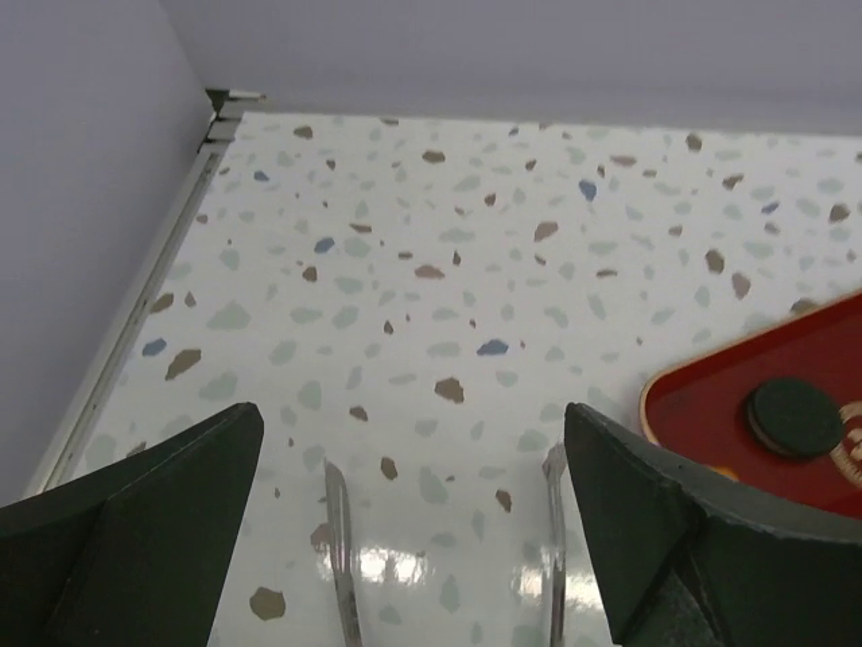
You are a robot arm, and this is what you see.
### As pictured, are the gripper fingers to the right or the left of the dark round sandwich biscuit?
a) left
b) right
a

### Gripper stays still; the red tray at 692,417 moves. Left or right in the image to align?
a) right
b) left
b

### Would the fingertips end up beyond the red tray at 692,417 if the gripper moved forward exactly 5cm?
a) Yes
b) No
b

